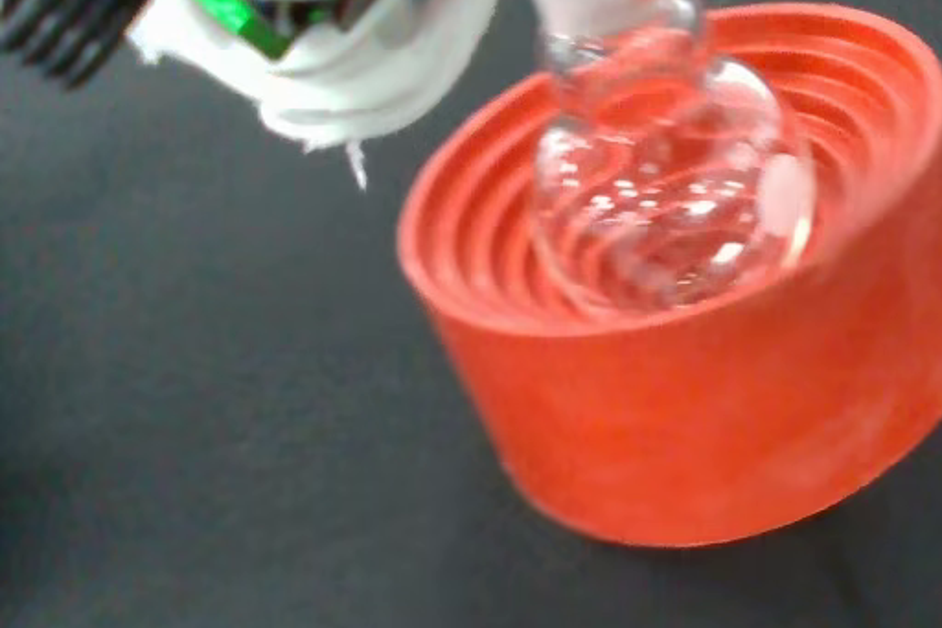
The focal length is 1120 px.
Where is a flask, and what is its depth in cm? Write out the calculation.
Location: (676, 188)
Opposite edges: (538, 151), (808, 151)
Apparent size = 808 − 538 = 270 px
Actual size ≈ 4.5 cm
Distance = focal length × actual size / apparent size = 1120 × 4.5 / 270 = 18.7 cm
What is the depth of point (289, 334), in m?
0.28
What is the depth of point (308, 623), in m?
0.21
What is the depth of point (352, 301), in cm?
27.8
